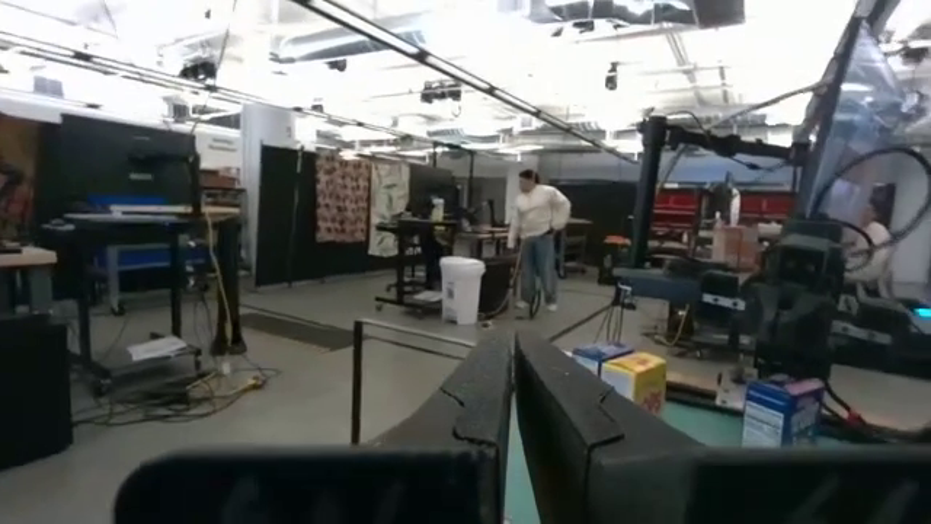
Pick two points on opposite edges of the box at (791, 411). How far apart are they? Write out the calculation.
Real span ≈ 7.5 cm
Endpoints: (744, 411), (821, 411)
Apparent span = 821 − 744 = 77 px
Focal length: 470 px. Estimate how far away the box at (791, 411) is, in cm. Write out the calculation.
Depth = focal length × real span / apparent span = 470 × 7.5 / 77 = 45.8 cm
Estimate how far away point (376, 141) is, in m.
5.752
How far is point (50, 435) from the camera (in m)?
2.137
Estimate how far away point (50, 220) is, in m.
2.712
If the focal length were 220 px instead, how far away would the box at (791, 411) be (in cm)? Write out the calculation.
Depth = focal length × real span / apparent span = 220 × 7.5 / 77 = 21.4 cm
